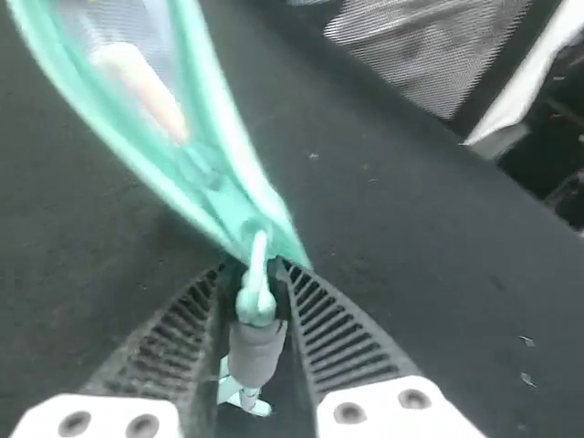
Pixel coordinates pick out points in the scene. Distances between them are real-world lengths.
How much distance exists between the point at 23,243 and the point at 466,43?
19.12 inches

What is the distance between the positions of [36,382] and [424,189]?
33.0cm

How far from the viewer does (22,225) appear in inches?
10.03

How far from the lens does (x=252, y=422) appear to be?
21.8cm

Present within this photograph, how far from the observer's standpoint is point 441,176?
16.07 inches

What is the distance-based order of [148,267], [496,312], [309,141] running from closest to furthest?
[148,267] < [496,312] < [309,141]

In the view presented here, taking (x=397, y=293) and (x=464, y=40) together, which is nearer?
(x=397, y=293)

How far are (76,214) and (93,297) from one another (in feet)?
0.20

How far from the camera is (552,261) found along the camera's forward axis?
14.66 inches

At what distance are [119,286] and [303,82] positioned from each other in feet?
0.98

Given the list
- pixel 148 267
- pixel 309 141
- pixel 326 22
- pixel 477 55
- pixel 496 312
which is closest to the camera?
pixel 148 267

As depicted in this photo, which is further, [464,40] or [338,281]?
[464,40]

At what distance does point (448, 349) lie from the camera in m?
0.28

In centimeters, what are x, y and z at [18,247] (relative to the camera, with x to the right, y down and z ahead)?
(-15.8, 2.0, 24.6)

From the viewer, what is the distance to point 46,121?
31.4cm

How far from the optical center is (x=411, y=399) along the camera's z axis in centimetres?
7.8

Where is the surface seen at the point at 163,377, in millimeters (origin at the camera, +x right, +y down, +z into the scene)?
(-25, 34, 85)

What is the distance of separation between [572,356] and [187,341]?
32.8 centimetres

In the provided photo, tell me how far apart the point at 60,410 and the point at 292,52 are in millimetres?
473

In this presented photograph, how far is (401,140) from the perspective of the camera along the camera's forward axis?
430mm

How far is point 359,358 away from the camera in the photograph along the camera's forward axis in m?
0.09

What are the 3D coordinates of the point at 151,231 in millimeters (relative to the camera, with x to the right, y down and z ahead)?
(-90, 12, 278)

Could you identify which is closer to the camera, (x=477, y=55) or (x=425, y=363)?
(x=425, y=363)
